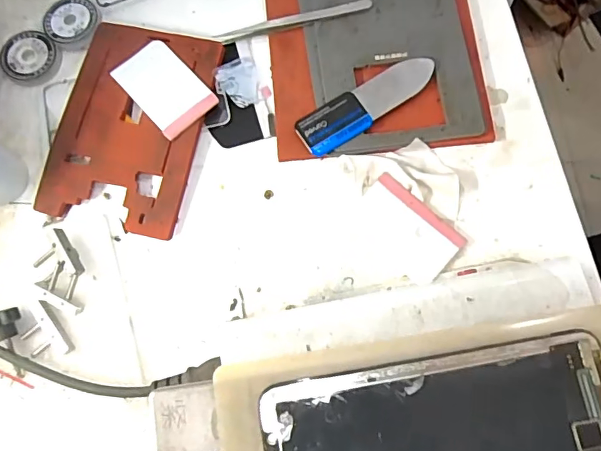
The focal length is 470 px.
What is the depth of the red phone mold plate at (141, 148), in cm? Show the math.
Edge pixels: (179, 34), (125, 232)
Real size across the line of sight ≈ 16.4 cm
Size in the image = sqrt((179 - 125)^2 + (232 - 34)^2) = 205 px
Depth = focal length * real size / size in the image = 470 * 16.4 / 205 = 37.6 cm
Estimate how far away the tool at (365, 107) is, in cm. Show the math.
Edge pixels: (303, 143), (434, 62)
Real size across the line of sight ≈ 12.1 cm
Size in the image = sqrt((434 - 303)^2 + (143 - 62)^2) = 154 px
Depth = focal length * real size / size in the image = 470 * 12.1 / 154 = 36.9 cm
